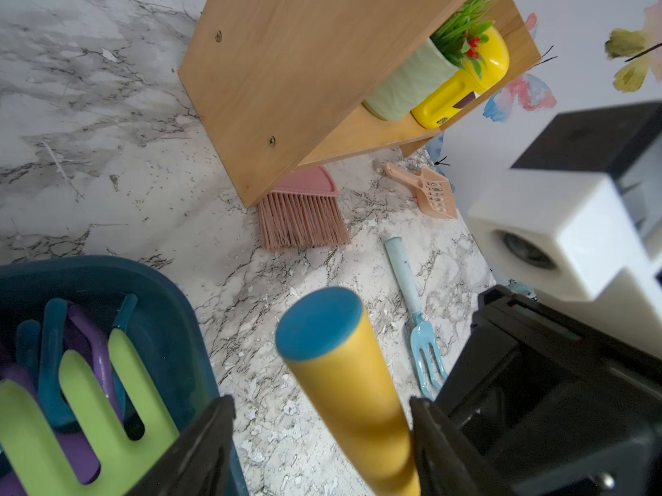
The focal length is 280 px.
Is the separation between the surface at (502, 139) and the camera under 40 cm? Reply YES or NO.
NO
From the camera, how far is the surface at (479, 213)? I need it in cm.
Roughly 7.7 cm
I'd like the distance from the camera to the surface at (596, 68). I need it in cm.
Roughly 46.1 cm
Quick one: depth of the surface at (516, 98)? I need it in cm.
Roughly 53.0 cm
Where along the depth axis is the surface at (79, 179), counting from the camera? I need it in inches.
Roughly 8.0 in
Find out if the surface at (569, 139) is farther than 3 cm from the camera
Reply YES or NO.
YES
